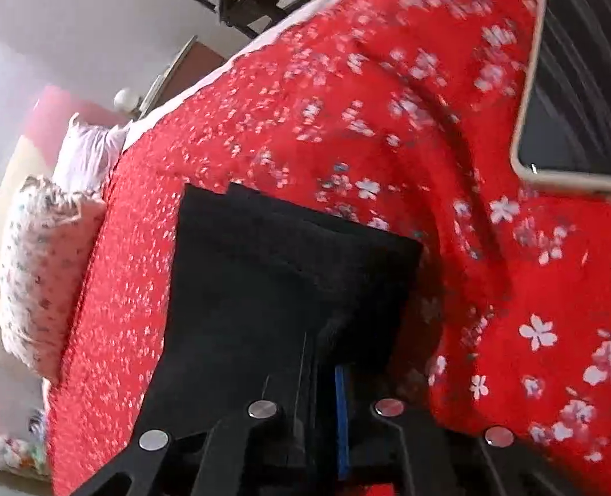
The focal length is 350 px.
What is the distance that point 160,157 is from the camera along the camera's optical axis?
22.20 inches

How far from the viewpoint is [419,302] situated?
113mm

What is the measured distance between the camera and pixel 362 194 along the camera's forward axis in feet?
0.46

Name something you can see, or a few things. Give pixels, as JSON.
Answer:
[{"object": "pants", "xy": [281, 279]}]

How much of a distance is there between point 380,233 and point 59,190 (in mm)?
1252

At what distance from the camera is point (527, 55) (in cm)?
10.2

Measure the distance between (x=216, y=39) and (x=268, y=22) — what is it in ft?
1.66

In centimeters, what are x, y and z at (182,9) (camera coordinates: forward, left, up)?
(161.0, 73.0, 136.7)

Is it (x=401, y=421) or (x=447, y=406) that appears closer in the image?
(x=401, y=421)

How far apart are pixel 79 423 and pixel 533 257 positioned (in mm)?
828

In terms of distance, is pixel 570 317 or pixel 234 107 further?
pixel 234 107

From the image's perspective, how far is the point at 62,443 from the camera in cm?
75.5

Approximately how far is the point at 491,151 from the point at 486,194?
1.7cm

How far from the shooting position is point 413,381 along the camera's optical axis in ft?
0.34

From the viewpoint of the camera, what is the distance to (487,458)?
0.182 feet

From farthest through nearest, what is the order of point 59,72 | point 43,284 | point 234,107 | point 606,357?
point 59,72 > point 43,284 > point 234,107 > point 606,357

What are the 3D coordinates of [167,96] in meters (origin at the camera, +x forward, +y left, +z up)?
(1.442, 0.648, 0.697)

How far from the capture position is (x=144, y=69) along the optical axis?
1.61 metres
